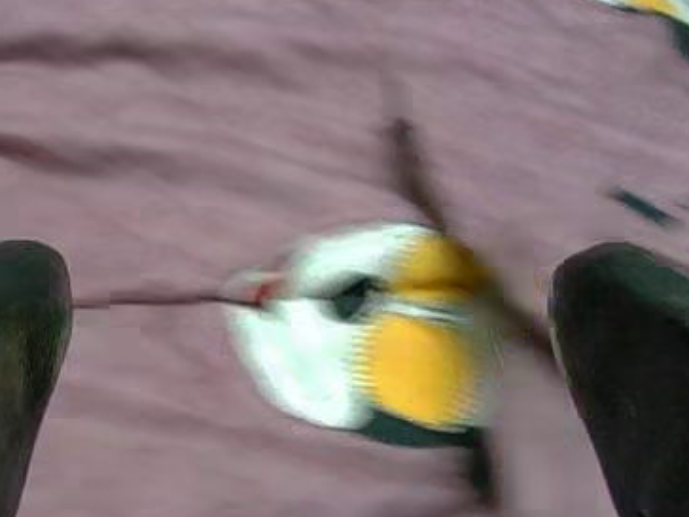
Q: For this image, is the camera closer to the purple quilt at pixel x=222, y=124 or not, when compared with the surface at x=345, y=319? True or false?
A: false
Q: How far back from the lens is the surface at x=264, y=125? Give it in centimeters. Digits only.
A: 30.2
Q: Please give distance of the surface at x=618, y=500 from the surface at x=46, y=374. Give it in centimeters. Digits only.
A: 7.0
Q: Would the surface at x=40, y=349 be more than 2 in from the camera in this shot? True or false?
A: true
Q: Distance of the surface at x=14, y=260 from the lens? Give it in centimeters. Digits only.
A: 8.7
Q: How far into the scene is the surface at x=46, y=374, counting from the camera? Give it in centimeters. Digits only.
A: 9.4
